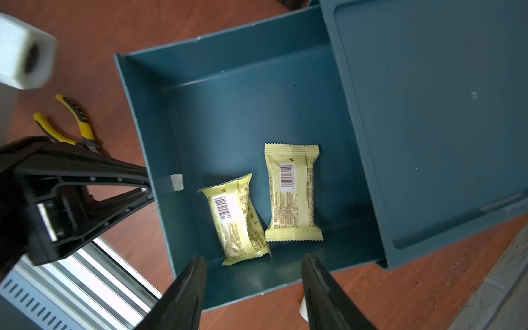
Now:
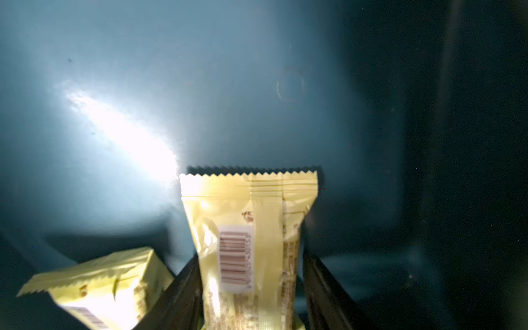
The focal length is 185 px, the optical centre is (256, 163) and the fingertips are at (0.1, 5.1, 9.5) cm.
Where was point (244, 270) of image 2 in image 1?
[291, 180]
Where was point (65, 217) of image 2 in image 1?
[211, 165]
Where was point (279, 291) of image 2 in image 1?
[306, 192]
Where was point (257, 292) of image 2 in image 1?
[297, 192]
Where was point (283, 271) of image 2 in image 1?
[307, 181]
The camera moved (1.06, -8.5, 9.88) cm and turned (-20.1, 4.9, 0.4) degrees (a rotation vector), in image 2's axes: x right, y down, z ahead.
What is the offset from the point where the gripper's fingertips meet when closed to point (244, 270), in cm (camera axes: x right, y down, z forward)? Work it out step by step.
Same point in image 1: (291, 180)
Lens distortion: small
With the camera's turn undone = (291, 180) rotated by (20.1, -4.9, -0.4) degrees = (275, 114)
Shift in y = 114 - 270 = -156 px
Pixels from centre = 114 - 163 = -49 px
Depth = (focal length * move down - pixels from centre * move ahead) / shift = (185 * (-8.5) - (-49) * 9.88) / (-156) = (-1572.5 - (-484.12)) / (-156) = -1088.38 / (-156) = 7.0 cm
Right of the camera: about -0.5 cm
Down from the camera: about 3.8 cm
From the fingertips = (right, down, depth) - fingertips = (-0.5, 3.8, 7.0) - (0.1, 5.1, 9.5) = (-0.6, -1.3, -2.5) cm
Would the fingertips close on that exact spot? no
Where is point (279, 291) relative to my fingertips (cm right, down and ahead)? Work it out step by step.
Same point in image 1: (306, 192)
Lens distortion: small
With the camera's turn undone = (306, 192) rotated by (20.1, -4.9, -0.4) degrees = (289, 126)
Shift in y = 126 - 291 = -165 px
Pixels from centre = 126 - 163 = -37 px
Depth = (focal length * move down - pixels from centre * move ahead) / shift = (185 * (-8.5) - (-37) * 9.88) / (-165) = (-1572.5 - (-365.56)) / (-165) = -1206.94 / (-165) = 7.3 cm
Right of the camera: about 0.9 cm
Down from the camera: about 4.7 cm
From the fingertips = (right, down, depth) - fingertips = (0.9, 4.7, 7.3) - (0.1, 5.1, 9.5) = (0.8, -0.4, -2.2) cm
Would the fingertips close on that exact spot? maybe
